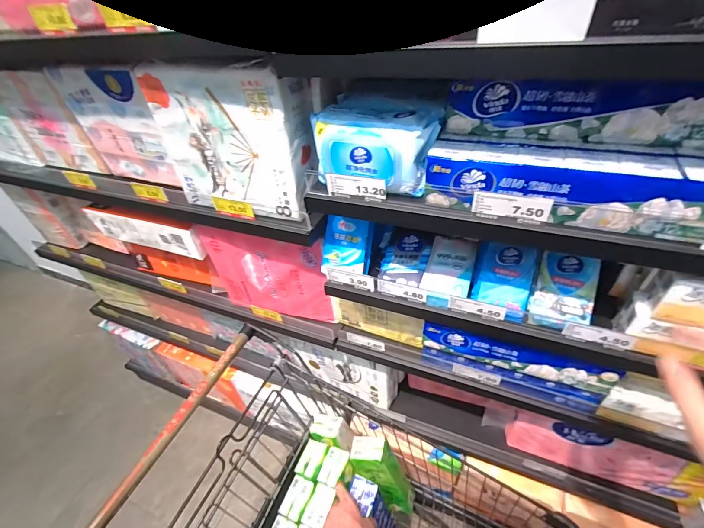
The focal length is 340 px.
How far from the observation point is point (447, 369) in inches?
28.10

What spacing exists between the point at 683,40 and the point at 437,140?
0.244m

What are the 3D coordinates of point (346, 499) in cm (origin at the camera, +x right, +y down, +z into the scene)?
(-0.9, 42.9, 62.3)

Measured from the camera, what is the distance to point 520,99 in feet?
1.394

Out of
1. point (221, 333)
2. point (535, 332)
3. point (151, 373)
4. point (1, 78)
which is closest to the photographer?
point (535, 332)

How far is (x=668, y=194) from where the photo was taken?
360mm

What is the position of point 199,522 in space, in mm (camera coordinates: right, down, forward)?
(-260, 439, 581)

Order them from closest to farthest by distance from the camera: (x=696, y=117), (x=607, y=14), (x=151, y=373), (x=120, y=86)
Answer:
(x=607, y=14), (x=696, y=117), (x=120, y=86), (x=151, y=373)

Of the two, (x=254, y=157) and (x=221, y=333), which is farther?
(x=221, y=333)

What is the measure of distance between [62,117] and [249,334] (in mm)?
660

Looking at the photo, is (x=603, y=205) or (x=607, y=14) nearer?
(x=607, y=14)

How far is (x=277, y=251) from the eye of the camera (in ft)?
2.396

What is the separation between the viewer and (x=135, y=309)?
1387mm

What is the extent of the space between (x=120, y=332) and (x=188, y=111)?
1.291 meters

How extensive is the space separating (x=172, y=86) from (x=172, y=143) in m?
0.107

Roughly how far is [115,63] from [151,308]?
3.186 feet

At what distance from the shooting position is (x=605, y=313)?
1.900ft

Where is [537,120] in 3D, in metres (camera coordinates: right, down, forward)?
(0.235, -0.183, 0.433)

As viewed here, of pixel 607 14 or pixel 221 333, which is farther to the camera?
pixel 221 333

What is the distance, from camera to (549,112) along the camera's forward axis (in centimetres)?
42.1

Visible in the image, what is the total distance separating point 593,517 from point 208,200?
46.18 inches

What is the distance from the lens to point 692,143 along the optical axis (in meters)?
0.385

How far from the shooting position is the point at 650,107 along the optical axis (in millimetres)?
380
